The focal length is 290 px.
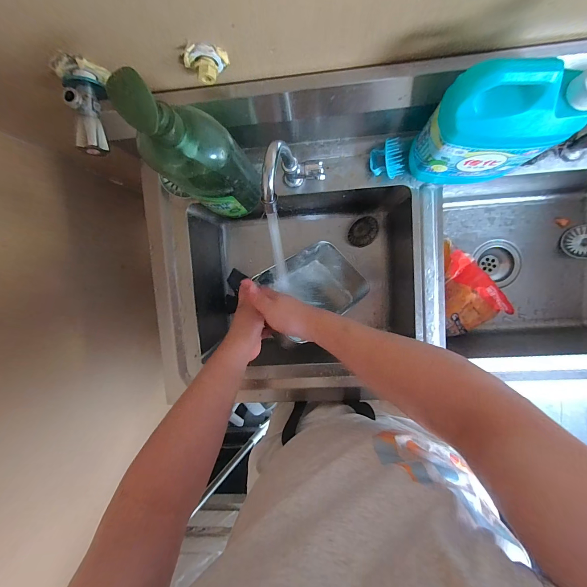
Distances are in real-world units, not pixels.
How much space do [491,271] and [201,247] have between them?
0.72 m

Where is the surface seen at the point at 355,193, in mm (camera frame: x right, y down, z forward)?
(143, -232, 669)

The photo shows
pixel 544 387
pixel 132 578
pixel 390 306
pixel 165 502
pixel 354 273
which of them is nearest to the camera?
pixel 132 578

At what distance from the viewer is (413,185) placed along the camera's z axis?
0.50 m

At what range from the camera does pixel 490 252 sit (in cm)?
73.3

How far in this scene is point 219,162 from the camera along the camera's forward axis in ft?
1.10

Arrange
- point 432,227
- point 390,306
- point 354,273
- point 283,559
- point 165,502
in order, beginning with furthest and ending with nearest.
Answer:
point 390,306 > point 354,273 > point 432,227 > point 165,502 > point 283,559

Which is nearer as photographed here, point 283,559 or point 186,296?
point 283,559

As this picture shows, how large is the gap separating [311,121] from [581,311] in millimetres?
769

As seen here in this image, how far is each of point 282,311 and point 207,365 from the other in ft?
0.44

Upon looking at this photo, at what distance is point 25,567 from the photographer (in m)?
0.48

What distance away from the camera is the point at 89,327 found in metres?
0.68

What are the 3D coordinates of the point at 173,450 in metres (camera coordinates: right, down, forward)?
(-0.142, 0.185, 0.341)

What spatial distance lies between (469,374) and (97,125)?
1.652ft

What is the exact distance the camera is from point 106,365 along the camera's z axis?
70.3 centimetres

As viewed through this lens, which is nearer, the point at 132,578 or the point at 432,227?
the point at 132,578

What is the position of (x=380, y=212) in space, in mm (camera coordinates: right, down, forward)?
(203, -190, 678)

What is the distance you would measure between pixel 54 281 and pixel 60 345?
0.14m

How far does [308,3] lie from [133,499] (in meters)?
0.57

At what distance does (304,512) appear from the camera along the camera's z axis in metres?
0.24

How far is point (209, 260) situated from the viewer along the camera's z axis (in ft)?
2.25

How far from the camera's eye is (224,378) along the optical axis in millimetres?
414

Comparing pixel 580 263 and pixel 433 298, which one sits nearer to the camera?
pixel 433 298
